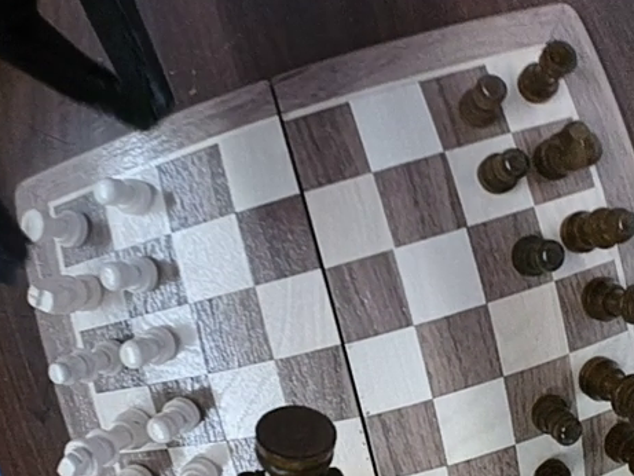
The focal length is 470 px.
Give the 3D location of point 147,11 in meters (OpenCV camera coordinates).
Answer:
(-0.092, -0.126, 0.226)

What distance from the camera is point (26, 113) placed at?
0.765ft

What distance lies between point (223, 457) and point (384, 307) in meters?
0.094

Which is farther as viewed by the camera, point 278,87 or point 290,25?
point 290,25

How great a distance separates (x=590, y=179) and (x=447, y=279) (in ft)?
0.245

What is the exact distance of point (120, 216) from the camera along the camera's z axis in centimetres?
19.4

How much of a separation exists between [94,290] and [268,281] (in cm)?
8.0

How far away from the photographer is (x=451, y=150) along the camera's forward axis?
177 mm

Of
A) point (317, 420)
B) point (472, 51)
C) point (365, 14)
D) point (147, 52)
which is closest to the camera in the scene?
point (317, 420)

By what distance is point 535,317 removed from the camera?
0.558 ft

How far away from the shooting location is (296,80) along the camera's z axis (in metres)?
0.186

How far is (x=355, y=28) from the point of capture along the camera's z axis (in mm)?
210

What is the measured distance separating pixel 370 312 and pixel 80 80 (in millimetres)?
130

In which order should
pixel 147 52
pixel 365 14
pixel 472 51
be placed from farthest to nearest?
1. pixel 365 14
2. pixel 472 51
3. pixel 147 52

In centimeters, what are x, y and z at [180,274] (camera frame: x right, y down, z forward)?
(-5.7, 1.5, 18.9)

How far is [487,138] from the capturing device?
6.92 inches

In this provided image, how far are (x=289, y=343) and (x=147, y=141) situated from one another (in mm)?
106

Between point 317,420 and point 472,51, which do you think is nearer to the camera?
point 317,420

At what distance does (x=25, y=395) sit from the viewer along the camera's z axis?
225 millimetres

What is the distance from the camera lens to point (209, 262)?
7.38 inches

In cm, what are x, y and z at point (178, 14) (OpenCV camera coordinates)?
(-7.3, -12.0, 22.3)

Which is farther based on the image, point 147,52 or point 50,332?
point 50,332

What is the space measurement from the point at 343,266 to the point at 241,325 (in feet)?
0.156
